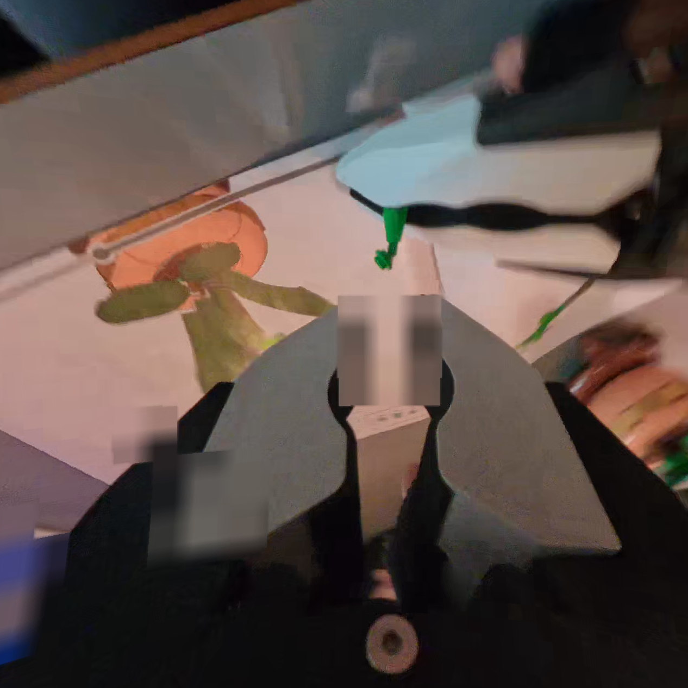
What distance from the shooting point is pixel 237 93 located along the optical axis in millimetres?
135

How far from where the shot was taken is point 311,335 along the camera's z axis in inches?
4.34

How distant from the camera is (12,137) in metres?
0.131

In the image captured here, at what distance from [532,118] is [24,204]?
0.145 meters

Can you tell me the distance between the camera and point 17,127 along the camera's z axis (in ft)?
0.426

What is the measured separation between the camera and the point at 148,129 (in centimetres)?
13.7

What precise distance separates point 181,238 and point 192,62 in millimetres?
56

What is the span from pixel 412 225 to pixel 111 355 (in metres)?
0.131

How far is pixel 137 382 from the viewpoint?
20.1cm

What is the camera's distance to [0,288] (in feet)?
0.522

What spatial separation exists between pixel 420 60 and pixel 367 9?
22 mm

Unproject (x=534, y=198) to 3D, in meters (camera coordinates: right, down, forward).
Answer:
(0.053, -0.040, 0.113)

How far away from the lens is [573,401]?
8.3 centimetres

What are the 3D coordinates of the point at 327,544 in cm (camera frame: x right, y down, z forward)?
(-0.2, 3.3, 7.3)

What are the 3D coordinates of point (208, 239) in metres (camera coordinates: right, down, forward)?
(-0.047, -0.038, 0.165)

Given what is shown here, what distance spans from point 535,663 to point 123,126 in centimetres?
15.6

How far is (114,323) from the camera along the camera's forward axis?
17.8cm

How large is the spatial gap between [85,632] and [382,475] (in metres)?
0.279
